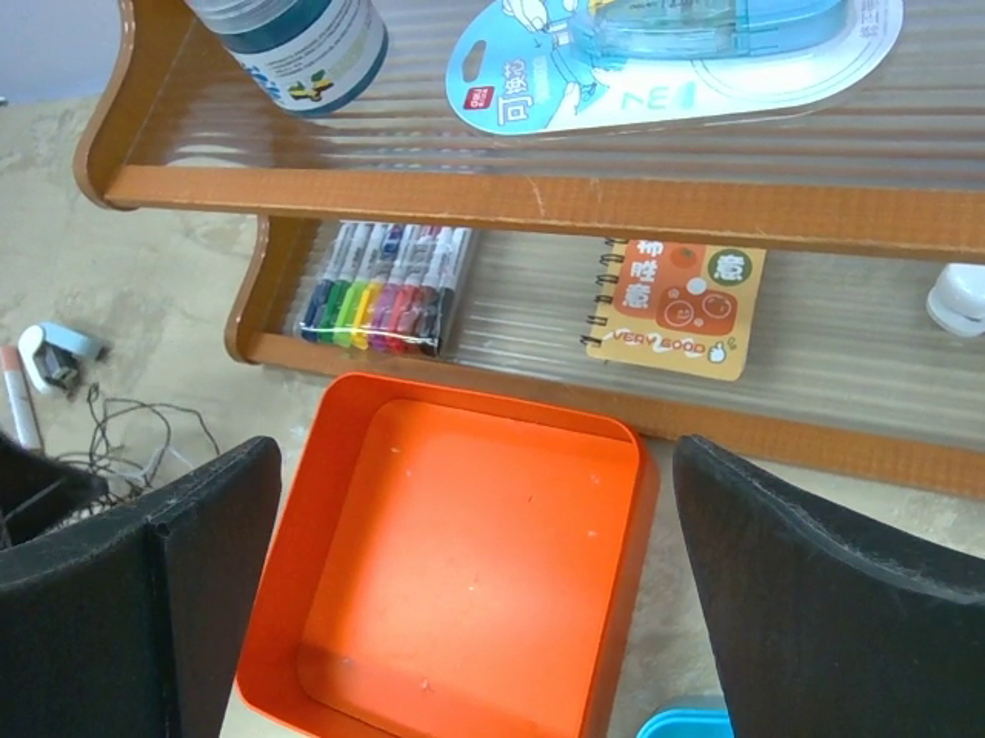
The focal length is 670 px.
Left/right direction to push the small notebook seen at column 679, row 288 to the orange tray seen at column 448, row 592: left.
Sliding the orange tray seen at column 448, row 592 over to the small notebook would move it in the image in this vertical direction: up.
